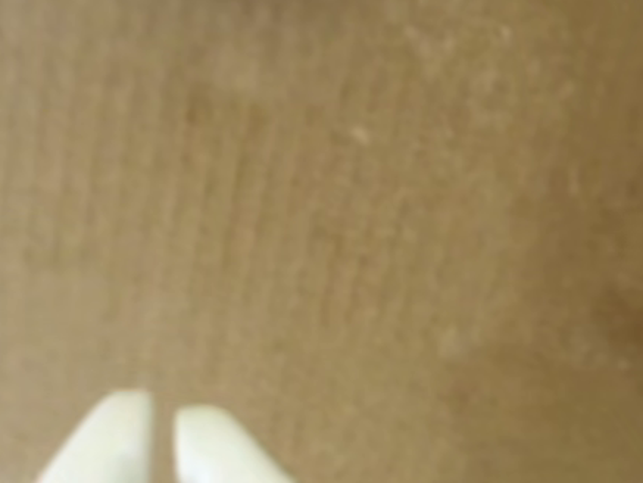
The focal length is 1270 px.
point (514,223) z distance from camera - 19.1 cm
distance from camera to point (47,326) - 18.8 cm
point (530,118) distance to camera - 18.7 cm
